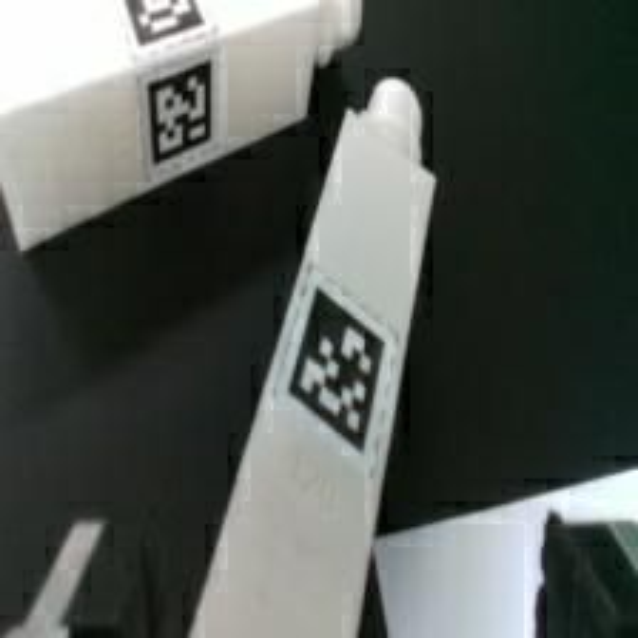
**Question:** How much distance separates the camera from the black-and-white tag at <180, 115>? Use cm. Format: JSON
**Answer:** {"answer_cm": 14.6}

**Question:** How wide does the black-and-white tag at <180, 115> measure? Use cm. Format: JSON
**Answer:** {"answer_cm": 2.4}

